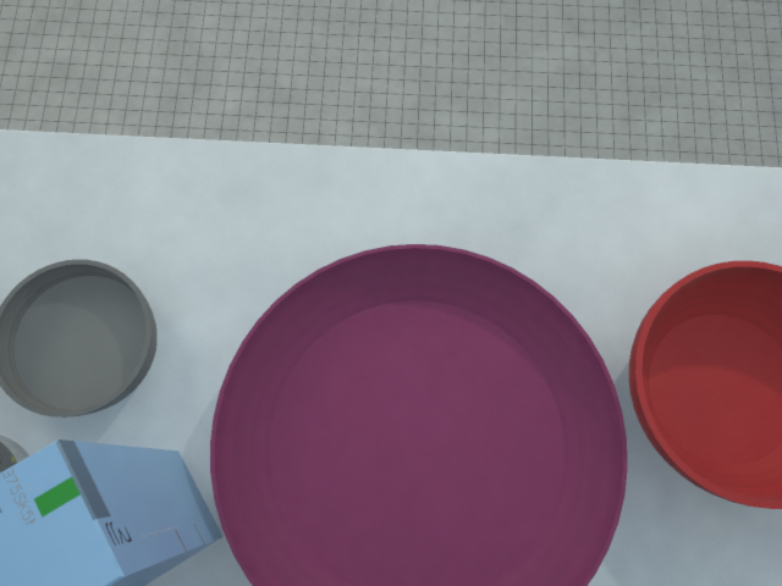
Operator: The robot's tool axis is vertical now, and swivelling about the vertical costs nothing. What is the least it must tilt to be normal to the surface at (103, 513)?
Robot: 90°
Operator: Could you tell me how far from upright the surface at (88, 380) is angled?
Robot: 90°
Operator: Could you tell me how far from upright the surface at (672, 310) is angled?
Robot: 36°
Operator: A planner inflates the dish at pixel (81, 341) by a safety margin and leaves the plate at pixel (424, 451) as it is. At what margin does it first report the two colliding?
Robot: 4 centimetres
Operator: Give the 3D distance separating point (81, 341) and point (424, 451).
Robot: 18 centimetres
